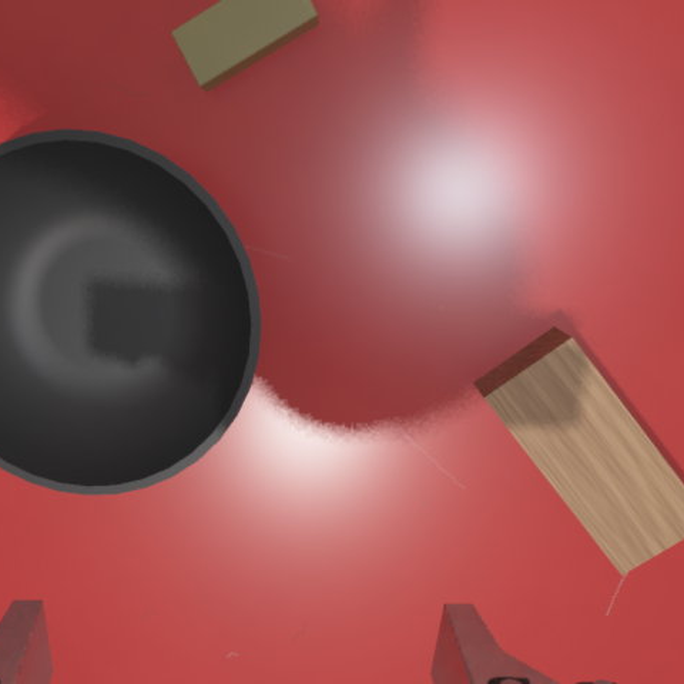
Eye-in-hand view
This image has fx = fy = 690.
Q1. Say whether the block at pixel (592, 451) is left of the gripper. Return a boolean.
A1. False

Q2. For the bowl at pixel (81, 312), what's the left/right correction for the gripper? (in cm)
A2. Should be 5 cm to the left.

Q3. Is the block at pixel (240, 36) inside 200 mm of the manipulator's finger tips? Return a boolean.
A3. True

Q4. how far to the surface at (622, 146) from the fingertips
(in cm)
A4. approx 18 cm

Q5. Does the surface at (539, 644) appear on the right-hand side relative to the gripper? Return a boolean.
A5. True

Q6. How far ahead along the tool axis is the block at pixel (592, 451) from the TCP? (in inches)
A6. About 3 in.

